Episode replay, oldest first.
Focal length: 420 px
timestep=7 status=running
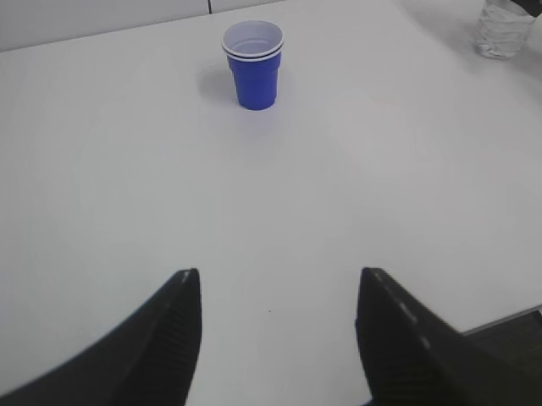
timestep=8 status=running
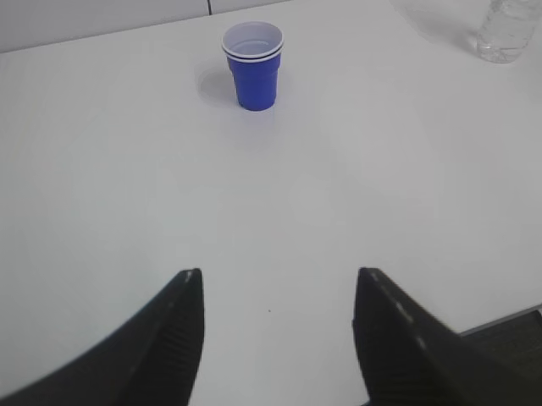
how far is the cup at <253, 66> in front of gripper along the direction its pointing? About 0.386m along the axis.
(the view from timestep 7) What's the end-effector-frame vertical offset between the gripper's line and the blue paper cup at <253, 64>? I'd say 0.035m up.
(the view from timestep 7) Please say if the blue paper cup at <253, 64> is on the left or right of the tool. Easy: left.
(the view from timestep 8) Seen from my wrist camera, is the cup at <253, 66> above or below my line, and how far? Looks like 0.034m up.
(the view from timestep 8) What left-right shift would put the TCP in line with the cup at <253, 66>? Roughly 0.024m left for the cup at <253, 66>.
